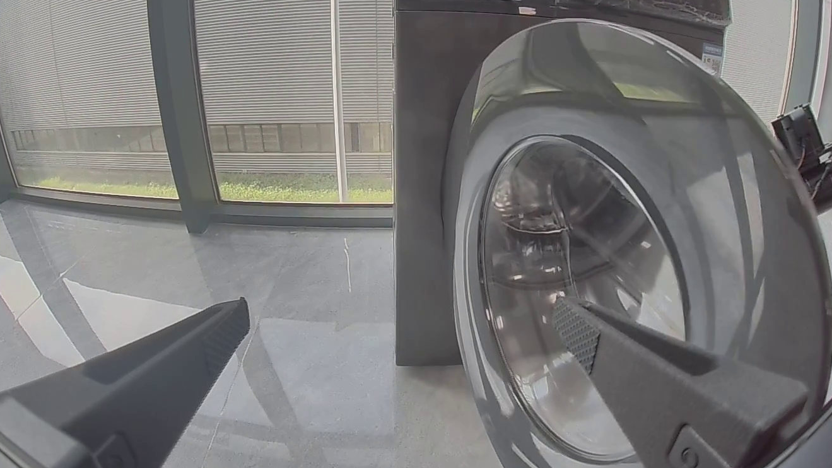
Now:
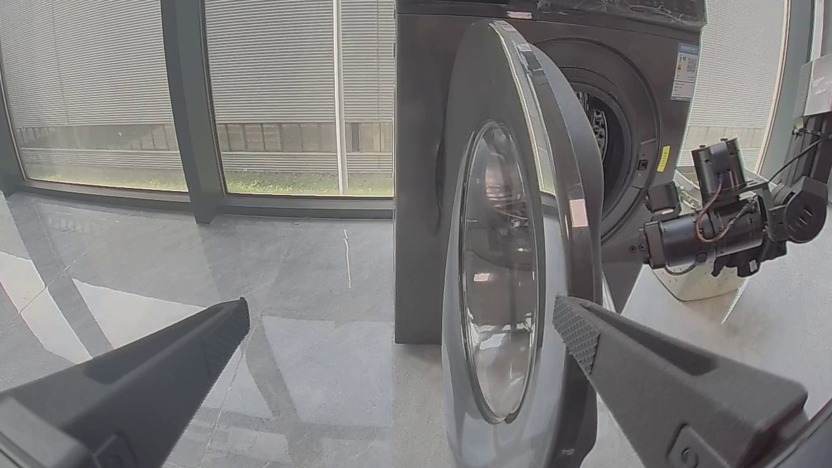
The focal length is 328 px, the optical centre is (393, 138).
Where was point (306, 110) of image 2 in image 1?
[305, 110]
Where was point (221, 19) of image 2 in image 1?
[215, 21]
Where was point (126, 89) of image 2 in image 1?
[117, 93]
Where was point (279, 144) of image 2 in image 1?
[275, 150]
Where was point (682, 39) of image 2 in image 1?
[707, 39]
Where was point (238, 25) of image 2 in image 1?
[234, 27]
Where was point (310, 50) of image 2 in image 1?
[307, 50]
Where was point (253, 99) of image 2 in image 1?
[250, 99]
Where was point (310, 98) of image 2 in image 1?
[308, 97]
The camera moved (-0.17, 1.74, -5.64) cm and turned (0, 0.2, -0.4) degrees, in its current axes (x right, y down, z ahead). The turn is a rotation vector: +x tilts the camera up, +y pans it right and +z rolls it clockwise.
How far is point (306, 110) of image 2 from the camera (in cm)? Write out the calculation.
Match in image 1: (305, 110)
Lens distortion: small
Corrected for the turn = (305, 110) rotated by (0, -0.2, 0.4) degrees = (304, 109)
Shift in x = 304 - 306 = -2 px, too small to triangulate
Depth ~ 118.0 cm
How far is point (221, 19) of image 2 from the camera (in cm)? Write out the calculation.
Match in image 1: (215, 21)
Lens distortion: too large to triangulate
Depth ~ 107.6 cm
